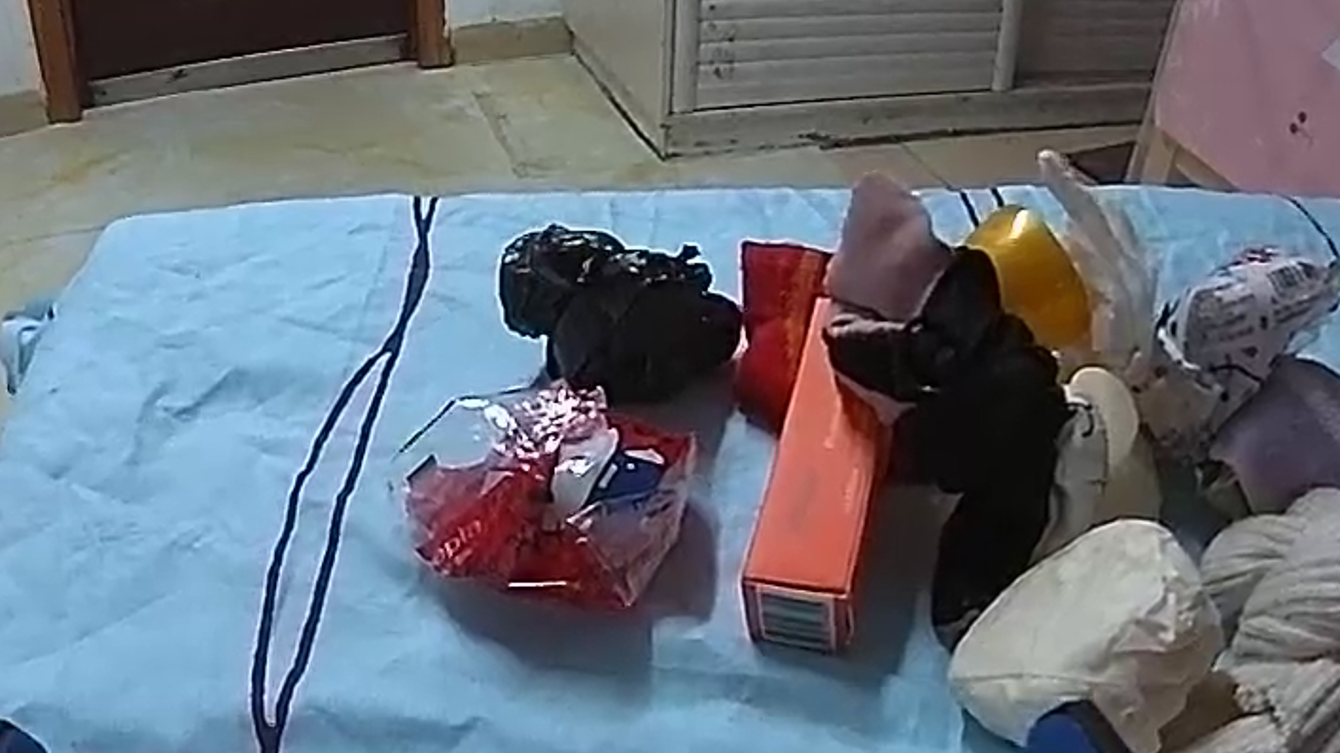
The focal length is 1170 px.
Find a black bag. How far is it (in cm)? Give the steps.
Position in the image: (617, 311)
Endpoints: (498, 301), (741, 341)
Span in pixels = √((741 - 498)² + (341 - 301)²) = 246 px
True span ≈ 6.8 cm
Depth = focal length × true span / span in pixels = 1170 × 6.8 / 246 = 32.3 cm
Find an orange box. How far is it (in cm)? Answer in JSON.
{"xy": [820, 504], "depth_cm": 25.1}
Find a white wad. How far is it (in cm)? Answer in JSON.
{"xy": [1085, 627], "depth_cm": 20.1}
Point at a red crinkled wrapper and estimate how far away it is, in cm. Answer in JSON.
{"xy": [551, 509], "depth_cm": 25.5}
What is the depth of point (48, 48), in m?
2.25
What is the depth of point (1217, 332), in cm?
25.1
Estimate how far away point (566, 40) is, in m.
2.55
